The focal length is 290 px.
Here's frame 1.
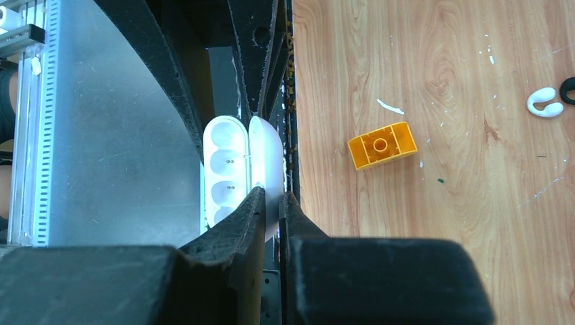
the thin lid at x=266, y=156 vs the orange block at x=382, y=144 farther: the orange block
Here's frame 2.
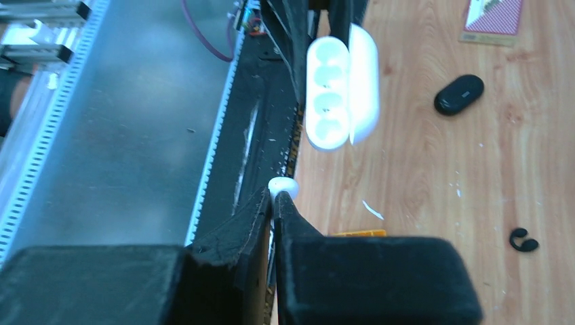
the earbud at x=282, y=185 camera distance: 0.150 metres
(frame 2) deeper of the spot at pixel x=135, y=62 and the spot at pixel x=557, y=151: the spot at pixel x=135, y=62
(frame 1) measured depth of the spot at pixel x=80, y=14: 0.539 metres
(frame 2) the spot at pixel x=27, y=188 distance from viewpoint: 0.527 metres
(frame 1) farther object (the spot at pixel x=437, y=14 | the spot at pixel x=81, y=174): the spot at pixel x=81, y=174
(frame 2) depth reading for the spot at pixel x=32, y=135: 0.566 metres
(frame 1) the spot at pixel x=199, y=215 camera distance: 0.403 metres
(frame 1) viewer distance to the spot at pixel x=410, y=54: 0.320 metres
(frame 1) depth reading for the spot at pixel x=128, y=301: 0.030 metres
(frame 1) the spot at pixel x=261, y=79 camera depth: 0.137 metres
